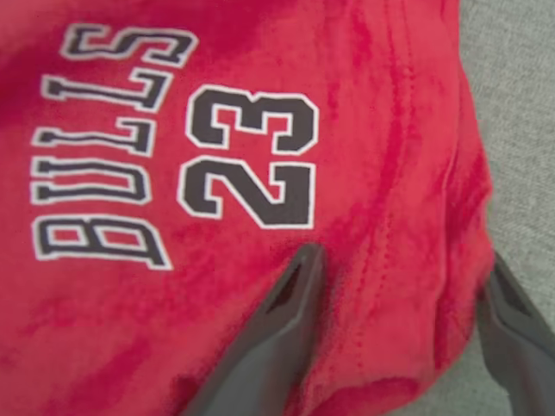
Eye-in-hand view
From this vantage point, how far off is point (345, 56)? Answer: About 12.6 centimeters.
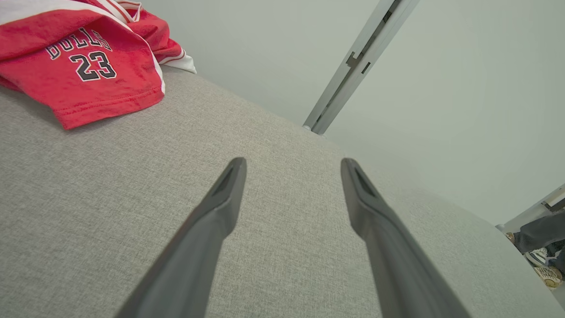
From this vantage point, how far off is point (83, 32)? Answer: About 23.5 centimeters.
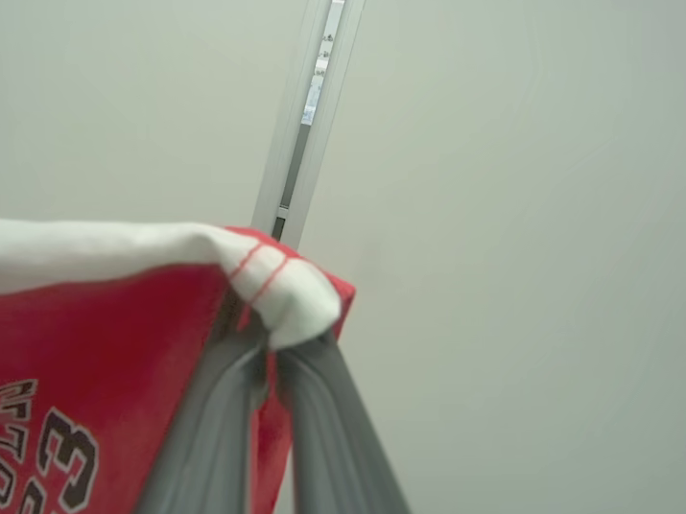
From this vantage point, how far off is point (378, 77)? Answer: About 74.6 centimeters.
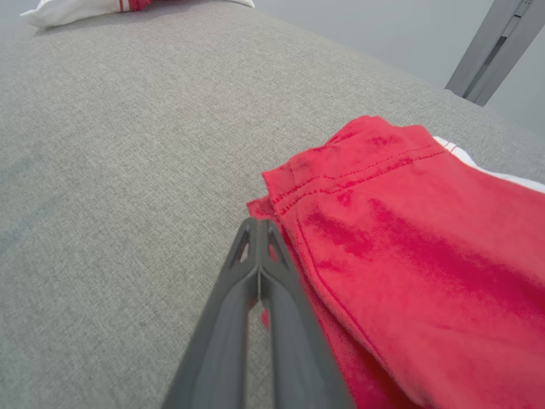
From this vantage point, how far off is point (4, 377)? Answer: About 11.8 centimeters.
